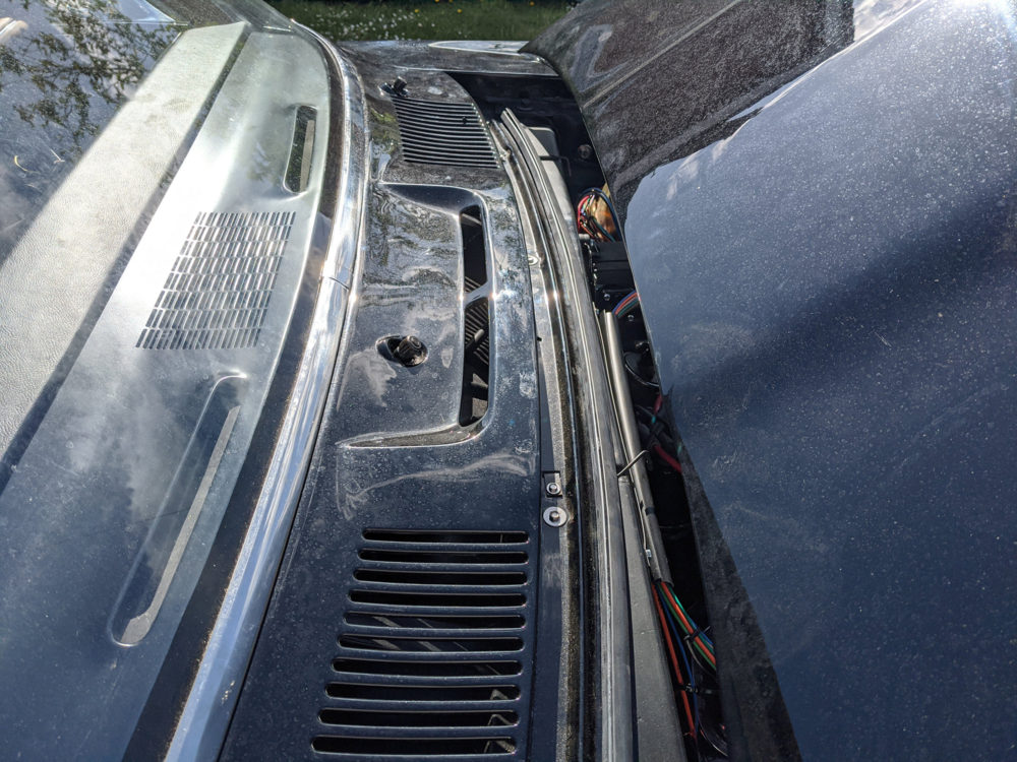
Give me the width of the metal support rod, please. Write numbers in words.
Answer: two centimetres
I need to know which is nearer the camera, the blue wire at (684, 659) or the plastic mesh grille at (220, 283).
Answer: the blue wire
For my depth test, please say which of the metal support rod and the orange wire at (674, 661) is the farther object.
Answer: the metal support rod
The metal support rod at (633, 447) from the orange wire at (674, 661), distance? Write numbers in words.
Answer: twenty-two centimetres
